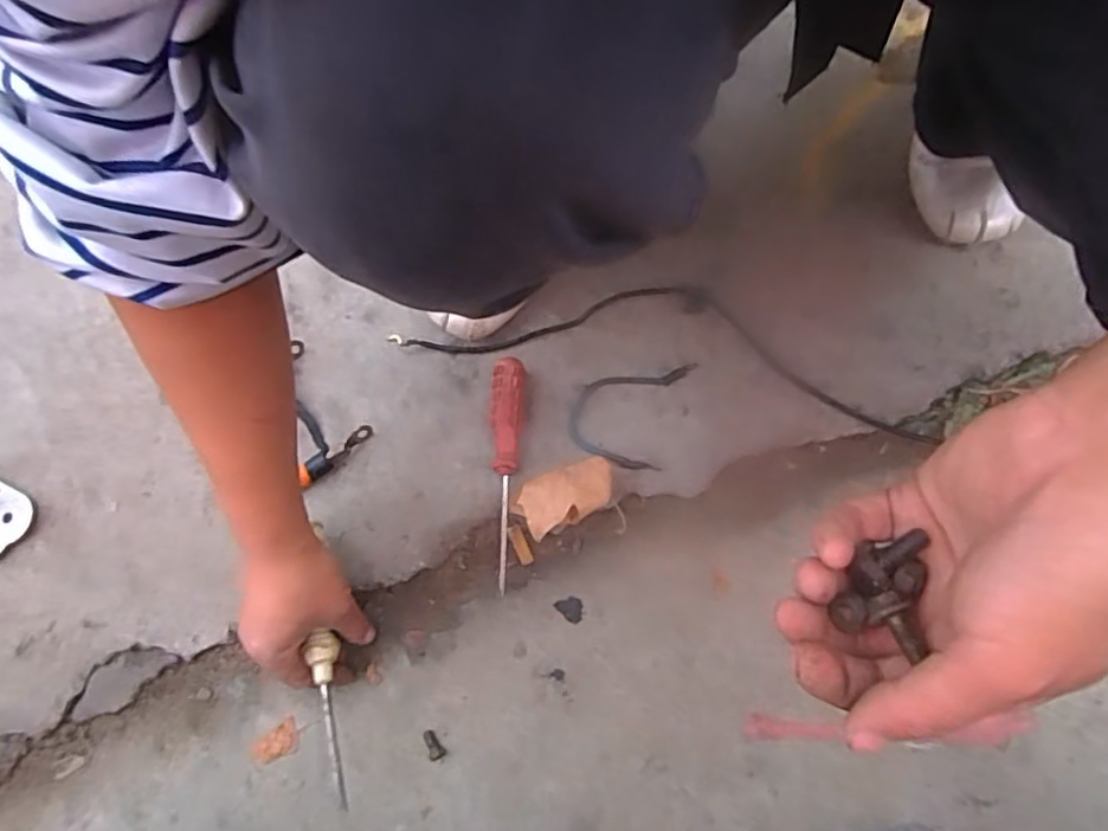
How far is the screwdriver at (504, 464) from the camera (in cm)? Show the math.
Edges: (514, 357), (498, 593)
Real size across the view ≈ 19.0 cm
Size in pixels = sqrt((514 - 498)^2 + (593 - 357)^2) = 237 px
Focal length ≈ 690 px
Depth = focal length * real size / size in pixels = 690 * 19.0 / 237 = 55.3 cm
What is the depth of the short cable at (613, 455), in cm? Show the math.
Edges: (569, 435), (696, 365)
Real size across the view ≈ 11.9 cm
Size in pixels = sqrt((696 - 569)^2 + (435 - 365)^2) = 145 px
Depth = focal length * real size / size in pixels = 690 * 11.9 / 145 = 56.6 cm
